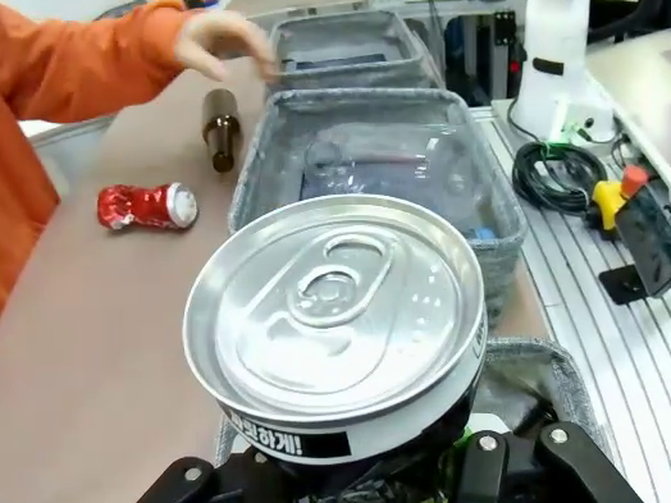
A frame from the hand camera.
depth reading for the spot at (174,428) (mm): 337
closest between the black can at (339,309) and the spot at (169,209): black can at (339,309)
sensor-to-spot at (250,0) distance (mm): 1737
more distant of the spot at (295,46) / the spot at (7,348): spot at (295,46)
